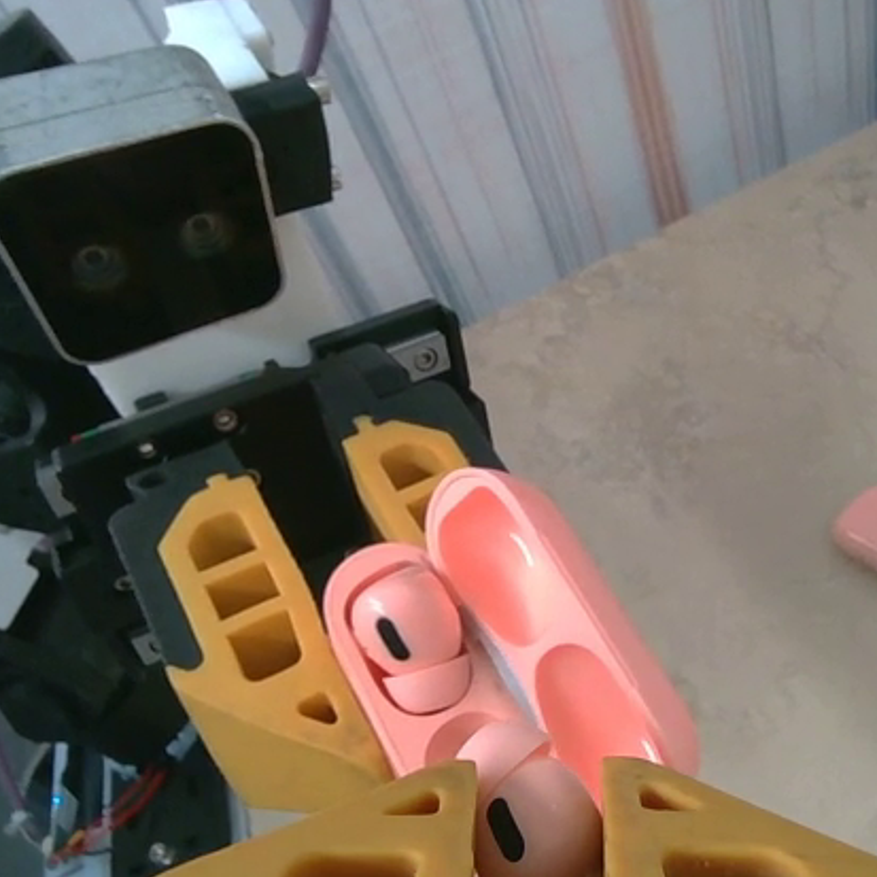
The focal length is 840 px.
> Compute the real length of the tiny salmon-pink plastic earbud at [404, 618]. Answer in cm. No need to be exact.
Approximately 2 cm.
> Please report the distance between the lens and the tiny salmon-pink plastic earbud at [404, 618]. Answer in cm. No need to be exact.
12 cm or so.
